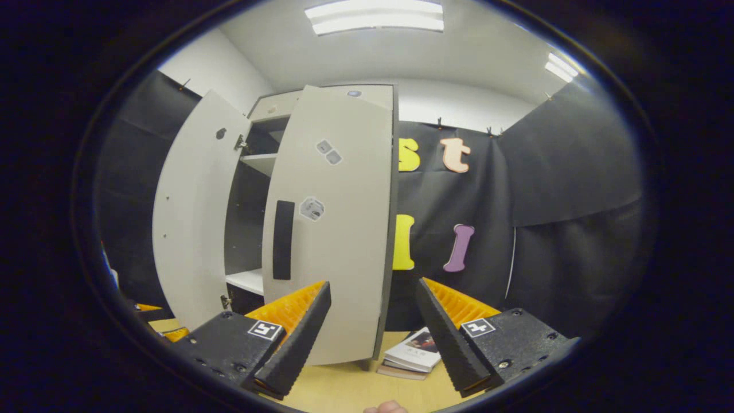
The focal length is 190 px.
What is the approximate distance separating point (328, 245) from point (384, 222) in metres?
0.139

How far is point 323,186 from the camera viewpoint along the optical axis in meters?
0.390

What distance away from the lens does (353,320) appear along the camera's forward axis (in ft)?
1.242

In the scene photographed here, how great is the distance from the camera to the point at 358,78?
146.2 centimetres

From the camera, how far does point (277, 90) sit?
5.084 ft

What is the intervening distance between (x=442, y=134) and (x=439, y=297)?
119.8cm

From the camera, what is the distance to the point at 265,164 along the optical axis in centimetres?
52.3

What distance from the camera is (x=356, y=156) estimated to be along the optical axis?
0.419 metres

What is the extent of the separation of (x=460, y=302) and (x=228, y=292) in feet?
2.102

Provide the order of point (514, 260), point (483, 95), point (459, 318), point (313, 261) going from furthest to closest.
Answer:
1. point (483, 95)
2. point (514, 260)
3. point (313, 261)
4. point (459, 318)

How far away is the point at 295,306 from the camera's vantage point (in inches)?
3.91

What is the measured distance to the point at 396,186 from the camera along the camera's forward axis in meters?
0.424

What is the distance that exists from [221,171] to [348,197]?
386 mm

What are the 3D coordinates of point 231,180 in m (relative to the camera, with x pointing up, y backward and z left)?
(0.106, -0.444, 0.417)

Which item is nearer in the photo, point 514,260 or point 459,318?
point 459,318

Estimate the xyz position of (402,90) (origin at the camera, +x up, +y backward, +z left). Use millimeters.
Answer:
(1220, -1288, -309)

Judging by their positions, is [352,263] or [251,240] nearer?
[352,263]
